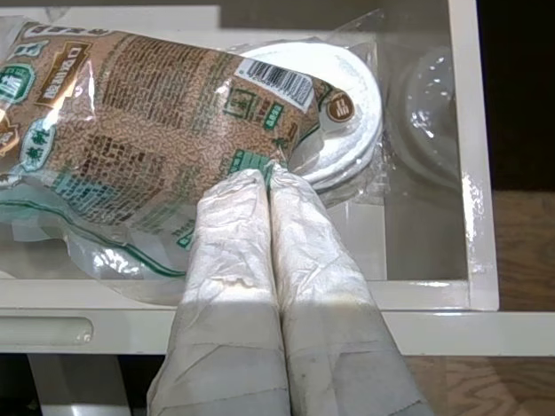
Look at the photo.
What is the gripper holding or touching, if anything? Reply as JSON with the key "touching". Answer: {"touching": "brown plastic package with green markings"}
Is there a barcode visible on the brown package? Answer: Yes, there is.
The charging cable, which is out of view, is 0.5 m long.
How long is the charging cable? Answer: 0.5 m
How far into the scene is the food packet at pixel <107, 131>, counting from the camera, in cm? Answer: 26.2 cm
depth of pixel <280, 80>
Measure in cm. Answer: 27.2 cm
Would pixel <122, 182> be more than 50 cm from the camera in this shot? Answer: no
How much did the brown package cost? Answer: Can't tell from the photo.
